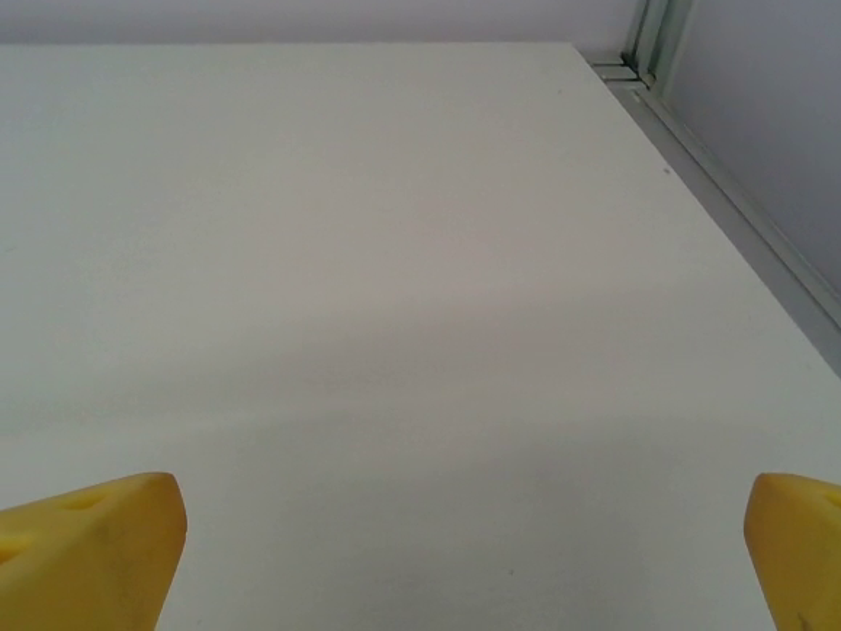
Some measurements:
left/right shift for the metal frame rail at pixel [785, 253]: 18.9 cm to the right
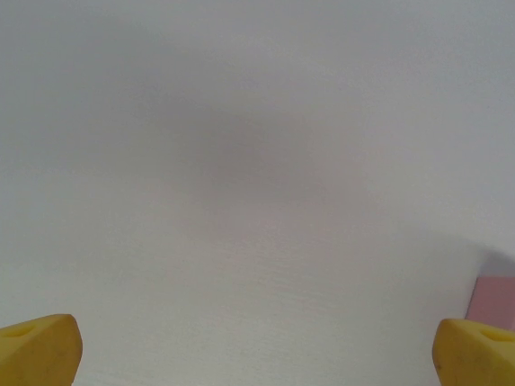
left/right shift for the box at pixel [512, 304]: 16.9 cm to the right
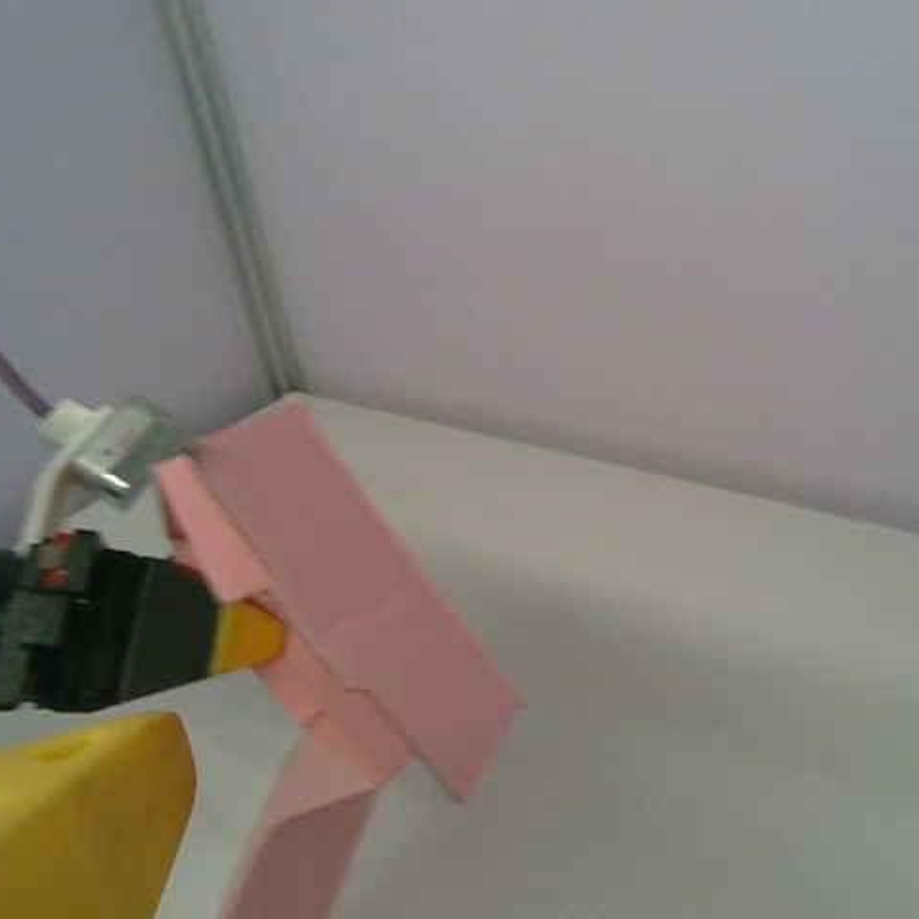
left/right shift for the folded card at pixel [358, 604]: 5.7 cm to the left
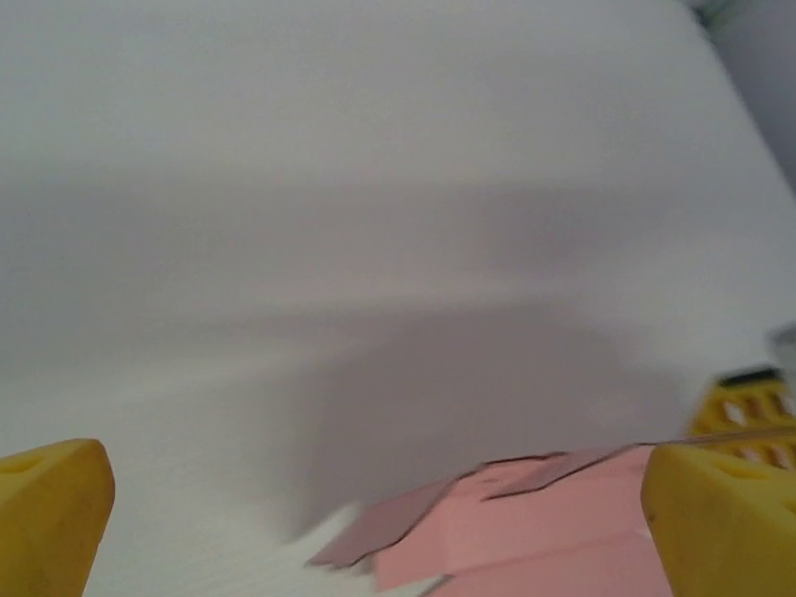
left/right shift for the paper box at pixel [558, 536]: 10.2 cm to the right
